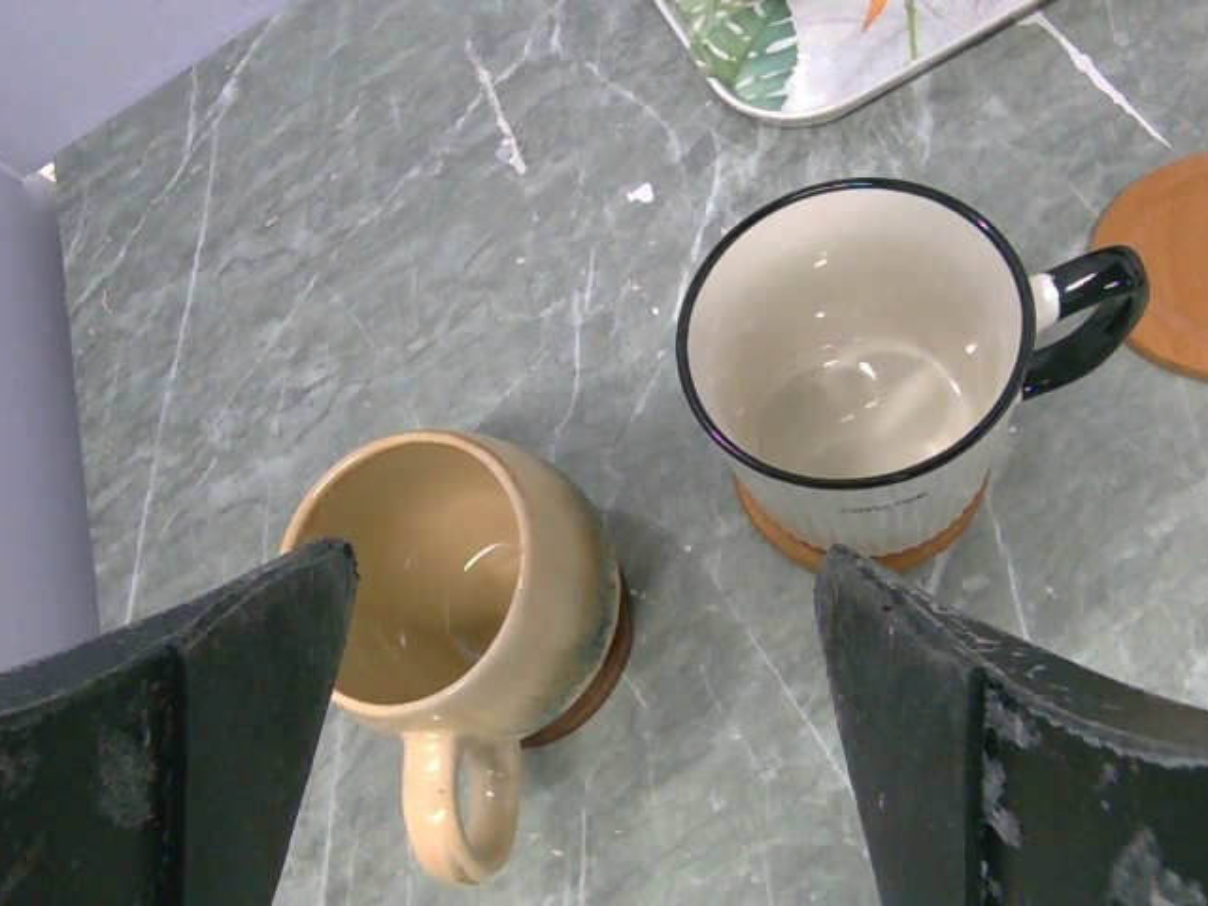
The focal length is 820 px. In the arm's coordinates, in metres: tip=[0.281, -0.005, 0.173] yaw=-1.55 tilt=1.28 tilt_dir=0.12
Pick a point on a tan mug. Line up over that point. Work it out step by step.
Tan mug: at (448, 567)
Where the gripper would land: (739, 666)
Gap right in the picture ≈ -0.104 m
Gap up in the picture ≈ 0.037 m
Picture right, in the arm's axes = (cos(yaw), sin(yaw)) = (cos(-1.55), sin(-1.55)) = (0.021, -1.000)
Picture up, in the arm's axes = (-sin(yaw), cos(yaw)) = (1.000, 0.021)
Move = gap right × picture right + gap up × picture up = -0.104 × (0.021, -1.000) + 0.037 × (1.000, 0.021) = (0.035, 0.105) m
Target = tip + move = (0.281, -0.005) + (0.035, 0.105) = (0.316, 0.100) m
Length of the move = √(0.035² + 0.105²) = 0.111 m
Lined up already (within 0.02 m)? 0.111 ≥ 0.02, so no
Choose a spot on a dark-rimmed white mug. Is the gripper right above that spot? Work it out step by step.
Dark-rimmed white mug: at (852, 359)
Where the gripper would land: (739, 666)
Gap right in the picture ≈ 0.050 m
Gap up in the picture ≈ 0.094 m
Picture right, in the arm's axes = (cos(yaw), sin(yaw)) = (cos(-1.55), sin(-1.55)) = (0.021, -1.000)
Picture up, in the arm's axes = (-sin(yaw), cos(yaw)) = (1.000, 0.021)
Move = gap right × picture right + gap up × picture up = 0.050 × (0.021, -1.000) + 0.094 × (1.000, 0.021) = (0.095, -0.048) m
Target = tip + move = (0.281, -0.005) + (0.095, -0.048) = (0.376, -0.053) m
Length of the move = √(0.095² + (-0.048)²) = 0.106 m
Lined up (within 0.02 m)? 0.106 ≥ 0.02, so no
